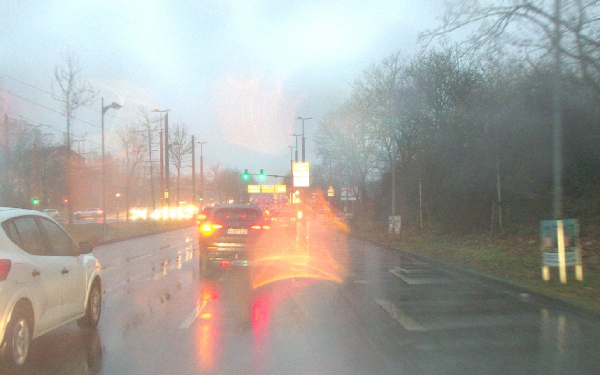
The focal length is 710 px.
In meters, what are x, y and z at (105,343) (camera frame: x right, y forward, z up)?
(-2.10, 7.57, -1.61)

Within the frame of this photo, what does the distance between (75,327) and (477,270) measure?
11.8m

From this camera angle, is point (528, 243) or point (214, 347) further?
point (528, 243)

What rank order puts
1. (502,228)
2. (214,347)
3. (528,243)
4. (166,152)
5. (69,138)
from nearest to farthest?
1. (214,347)
2. (528,243)
3. (502,228)
4. (69,138)
5. (166,152)

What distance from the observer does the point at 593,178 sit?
1067 inches

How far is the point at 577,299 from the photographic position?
11.3m

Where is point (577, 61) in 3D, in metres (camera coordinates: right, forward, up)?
(7.21, 18.47, 3.12)

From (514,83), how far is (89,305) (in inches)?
1347

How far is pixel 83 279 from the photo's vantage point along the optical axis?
322 inches

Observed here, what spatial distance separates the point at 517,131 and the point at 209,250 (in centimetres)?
2169

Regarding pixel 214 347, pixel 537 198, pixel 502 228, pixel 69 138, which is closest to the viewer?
pixel 214 347

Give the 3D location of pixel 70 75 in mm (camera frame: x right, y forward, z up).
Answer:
(-9488, 29243, 4390)

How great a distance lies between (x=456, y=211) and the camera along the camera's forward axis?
1216 inches

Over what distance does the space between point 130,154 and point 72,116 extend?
10603mm

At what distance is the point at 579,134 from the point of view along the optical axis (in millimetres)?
25715

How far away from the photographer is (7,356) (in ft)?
18.8

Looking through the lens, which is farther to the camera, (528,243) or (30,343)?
(528,243)

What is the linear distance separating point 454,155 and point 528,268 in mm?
28044

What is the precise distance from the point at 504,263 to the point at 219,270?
7627 millimetres

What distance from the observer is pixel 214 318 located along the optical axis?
1663cm

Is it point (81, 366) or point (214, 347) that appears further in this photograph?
point (214, 347)

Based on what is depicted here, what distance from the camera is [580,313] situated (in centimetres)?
1072

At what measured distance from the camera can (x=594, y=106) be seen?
1058 inches
